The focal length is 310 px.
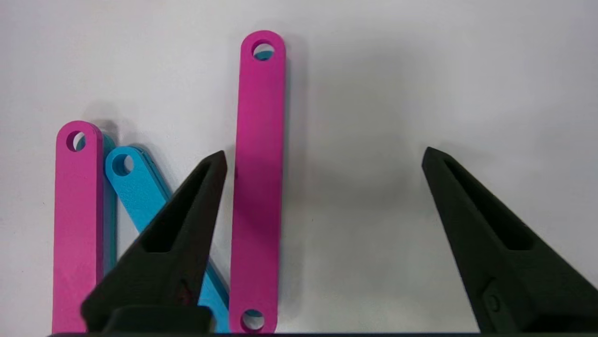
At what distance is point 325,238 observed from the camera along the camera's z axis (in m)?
0.14

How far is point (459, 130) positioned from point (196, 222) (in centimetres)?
11.7

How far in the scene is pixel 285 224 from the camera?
0.14m

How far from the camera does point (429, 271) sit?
13.1 centimetres

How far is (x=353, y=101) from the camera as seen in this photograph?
141 mm

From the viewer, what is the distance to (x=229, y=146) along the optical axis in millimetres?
142

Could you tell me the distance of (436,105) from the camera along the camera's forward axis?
0.14 meters

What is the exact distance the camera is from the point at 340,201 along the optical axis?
5.38 inches

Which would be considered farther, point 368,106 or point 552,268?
point 368,106

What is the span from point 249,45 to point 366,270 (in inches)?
4.37

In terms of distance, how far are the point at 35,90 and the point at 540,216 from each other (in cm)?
24.5

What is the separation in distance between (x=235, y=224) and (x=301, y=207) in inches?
1.18

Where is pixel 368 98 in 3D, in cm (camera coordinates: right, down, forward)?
(3.1, -3.4, 14.0)

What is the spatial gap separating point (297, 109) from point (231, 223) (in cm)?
6.0

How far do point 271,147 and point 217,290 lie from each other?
65mm

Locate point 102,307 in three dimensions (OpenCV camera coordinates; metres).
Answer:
(-0.042, 0.028, 0.064)

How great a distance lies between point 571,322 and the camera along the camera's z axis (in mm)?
63

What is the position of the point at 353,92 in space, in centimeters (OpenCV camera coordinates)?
(2.4, -3.7, 14.1)

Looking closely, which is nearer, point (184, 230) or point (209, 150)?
point (184, 230)

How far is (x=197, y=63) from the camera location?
0.482 ft
